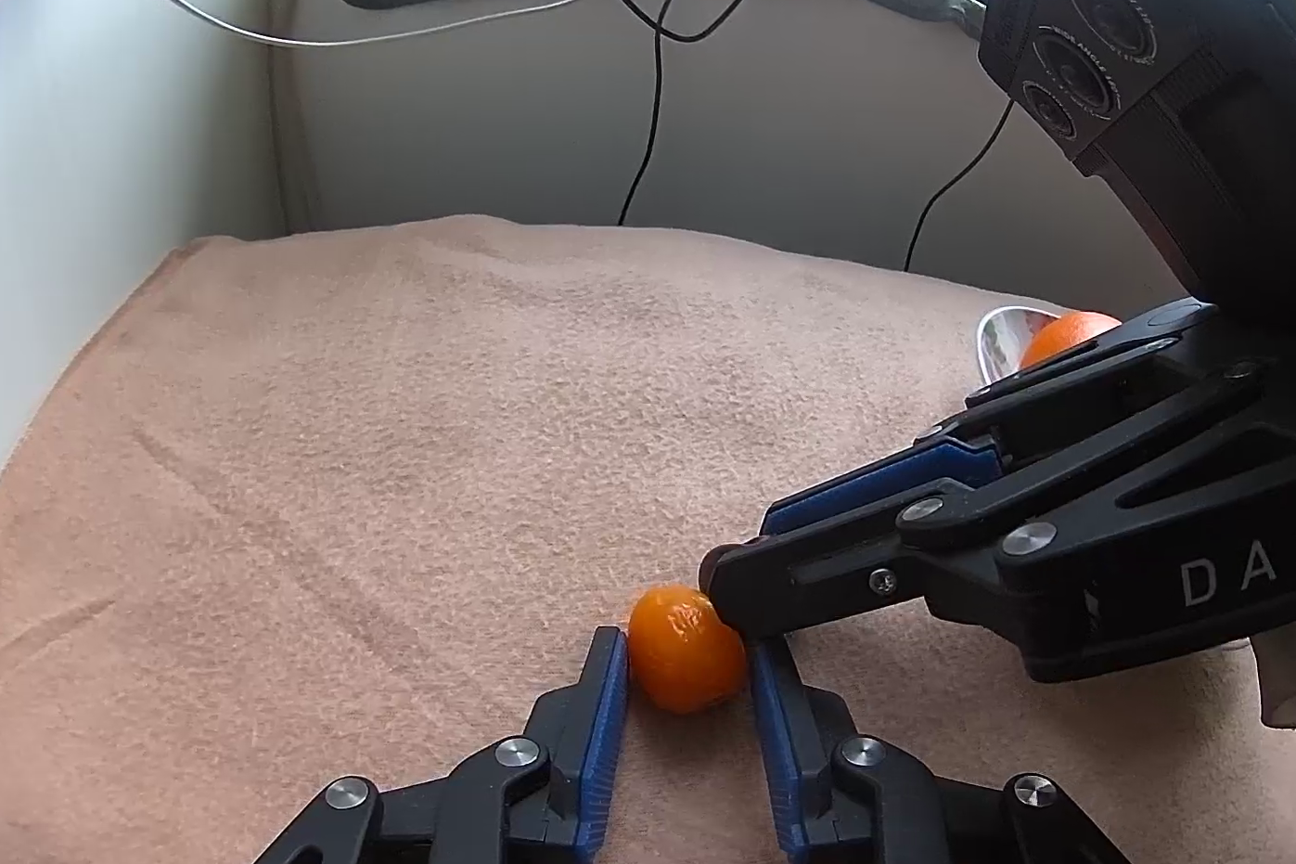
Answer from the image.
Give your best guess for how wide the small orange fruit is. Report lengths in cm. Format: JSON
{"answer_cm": 2.3}
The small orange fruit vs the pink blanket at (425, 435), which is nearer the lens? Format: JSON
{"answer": "small orange fruit"}
